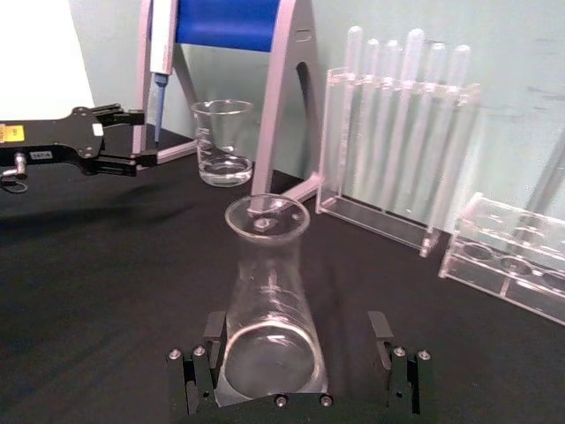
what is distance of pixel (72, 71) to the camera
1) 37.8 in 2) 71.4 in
1
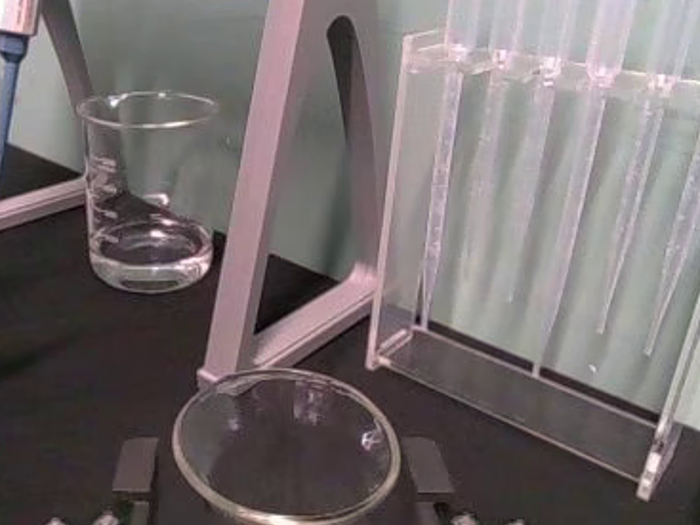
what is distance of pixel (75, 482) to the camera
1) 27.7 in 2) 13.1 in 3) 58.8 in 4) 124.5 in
2
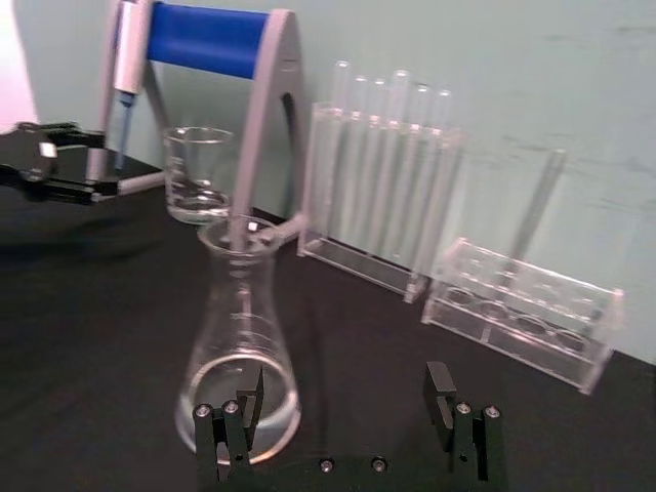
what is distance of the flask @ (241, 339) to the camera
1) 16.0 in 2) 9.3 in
2
